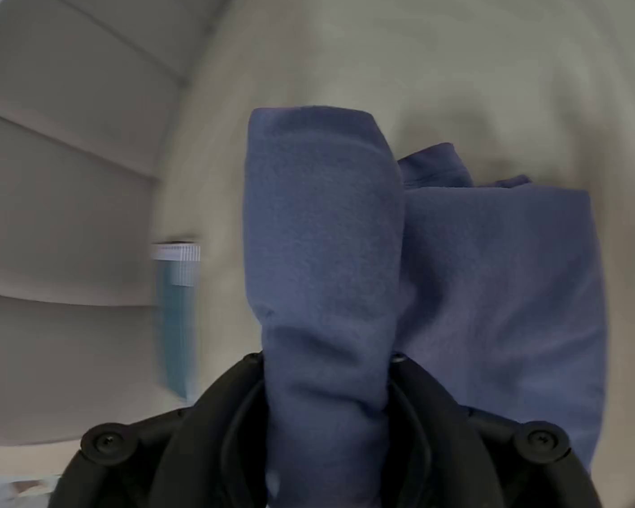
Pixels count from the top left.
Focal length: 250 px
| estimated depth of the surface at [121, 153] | 217 millimeters |
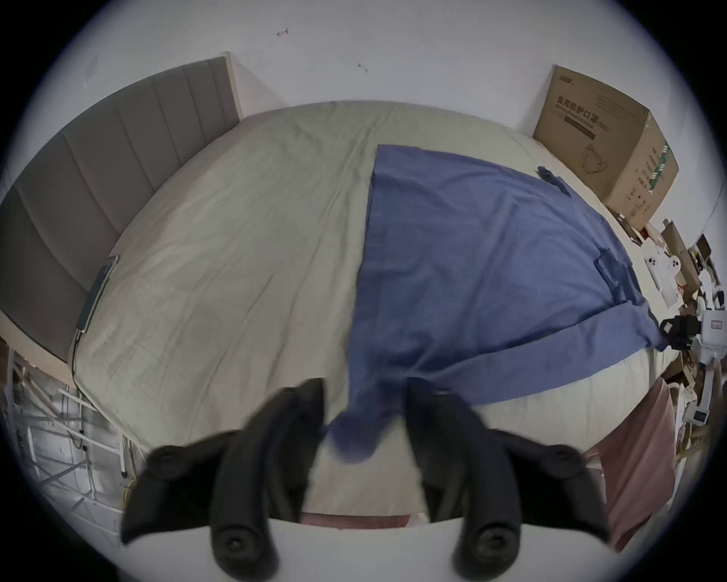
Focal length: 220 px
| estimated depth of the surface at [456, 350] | 162 millimeters |
